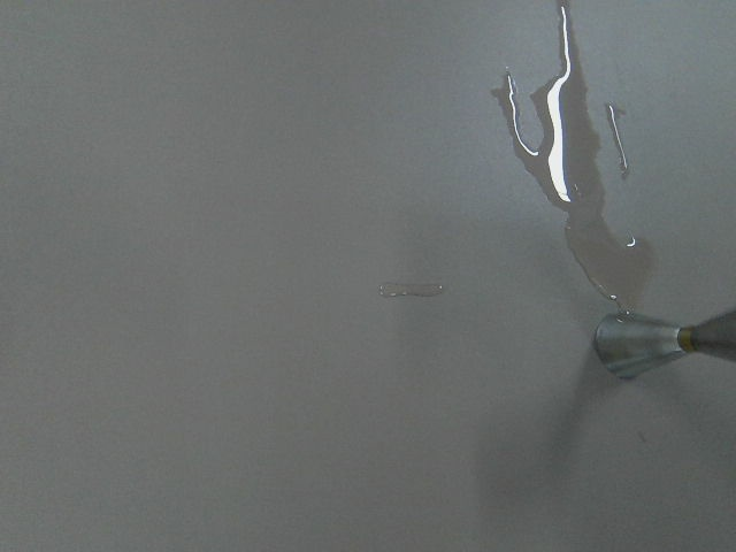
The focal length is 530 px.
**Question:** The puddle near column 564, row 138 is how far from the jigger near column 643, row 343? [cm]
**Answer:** 13.7 cm

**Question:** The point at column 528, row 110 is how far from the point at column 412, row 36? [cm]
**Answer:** 8.8 cm

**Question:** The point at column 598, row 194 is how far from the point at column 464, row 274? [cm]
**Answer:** 11.0 cm

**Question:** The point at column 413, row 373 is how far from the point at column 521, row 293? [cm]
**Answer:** 8.3 cm

